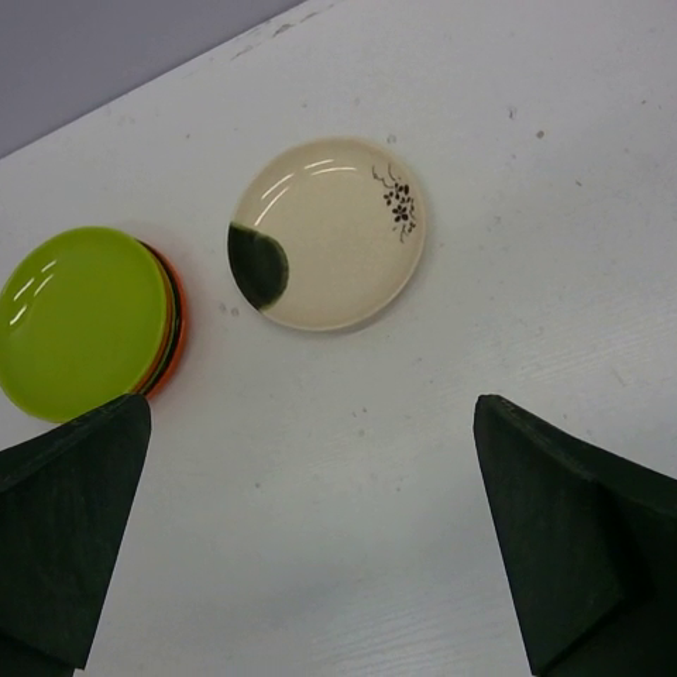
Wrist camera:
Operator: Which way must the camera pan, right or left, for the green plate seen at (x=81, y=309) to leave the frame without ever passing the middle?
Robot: right
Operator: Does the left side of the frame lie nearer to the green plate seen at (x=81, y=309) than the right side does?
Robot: yes
